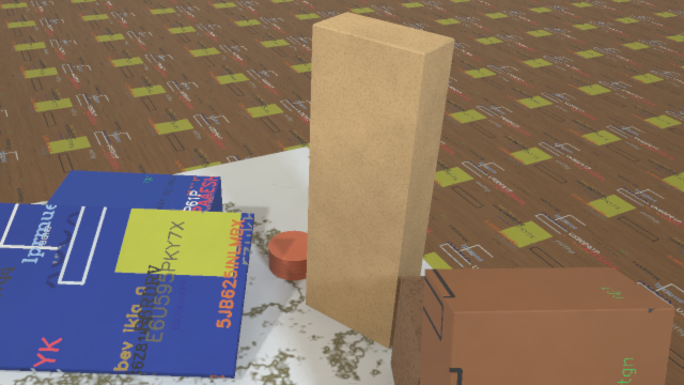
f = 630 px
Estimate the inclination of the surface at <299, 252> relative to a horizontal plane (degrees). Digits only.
0
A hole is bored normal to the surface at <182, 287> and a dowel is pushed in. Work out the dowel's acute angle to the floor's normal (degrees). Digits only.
22
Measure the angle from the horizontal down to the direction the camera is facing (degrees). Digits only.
32
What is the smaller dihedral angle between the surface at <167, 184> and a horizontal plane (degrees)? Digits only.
0
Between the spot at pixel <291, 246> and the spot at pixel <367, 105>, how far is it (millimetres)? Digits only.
150
